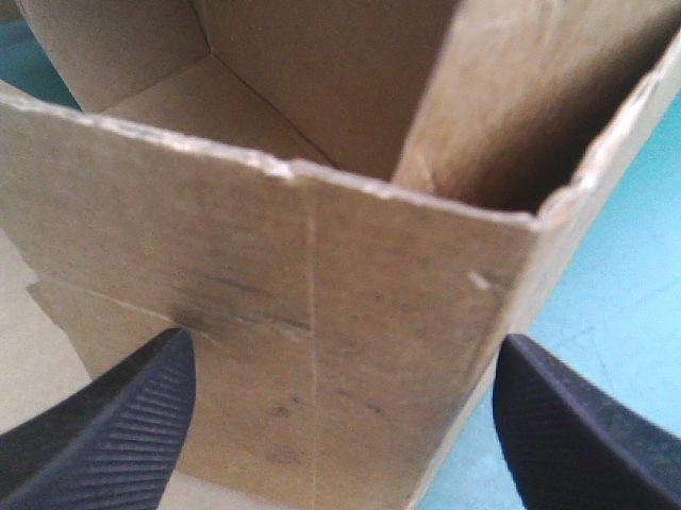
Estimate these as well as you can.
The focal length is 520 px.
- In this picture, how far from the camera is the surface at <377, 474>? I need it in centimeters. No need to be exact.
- 15 centimeters
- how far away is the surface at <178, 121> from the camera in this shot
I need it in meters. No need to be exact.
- 0.31 meters
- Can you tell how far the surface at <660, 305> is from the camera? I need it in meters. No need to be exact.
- 0.27 meters
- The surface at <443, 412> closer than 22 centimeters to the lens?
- yes
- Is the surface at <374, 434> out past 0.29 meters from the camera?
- no
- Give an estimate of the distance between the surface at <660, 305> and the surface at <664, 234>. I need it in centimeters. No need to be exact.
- 4 centimeters
